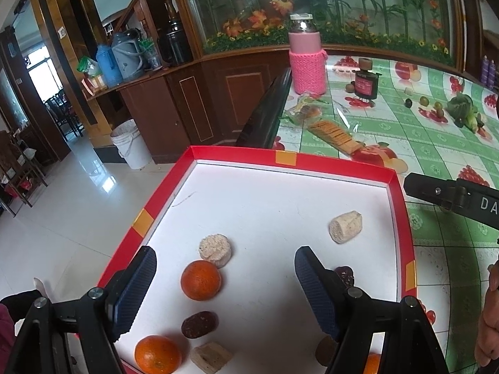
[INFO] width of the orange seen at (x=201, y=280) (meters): 0.031
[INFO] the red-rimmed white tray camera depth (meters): 0.224
